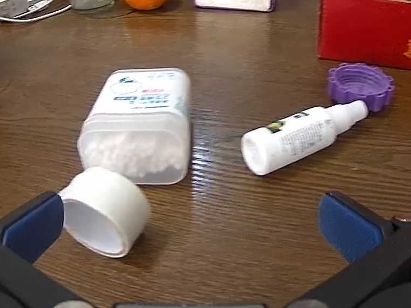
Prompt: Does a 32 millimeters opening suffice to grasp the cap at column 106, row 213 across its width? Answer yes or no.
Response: No.

